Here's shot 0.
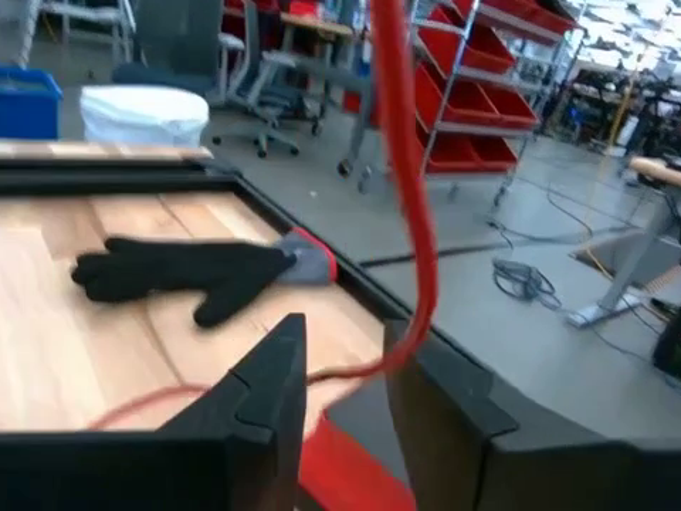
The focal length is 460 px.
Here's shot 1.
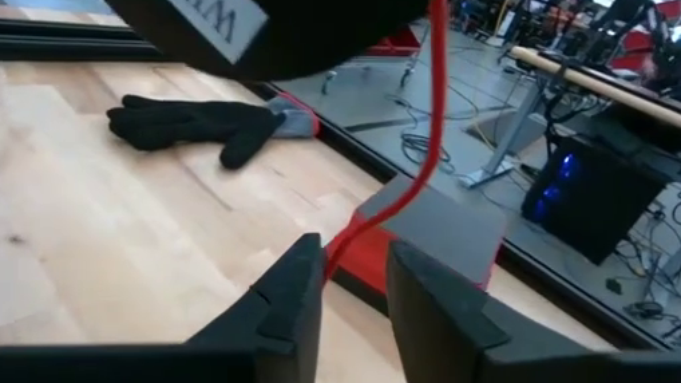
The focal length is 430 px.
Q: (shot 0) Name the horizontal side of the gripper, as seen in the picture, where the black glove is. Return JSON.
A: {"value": "left"}
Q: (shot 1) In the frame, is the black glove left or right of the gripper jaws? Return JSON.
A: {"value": "left"}
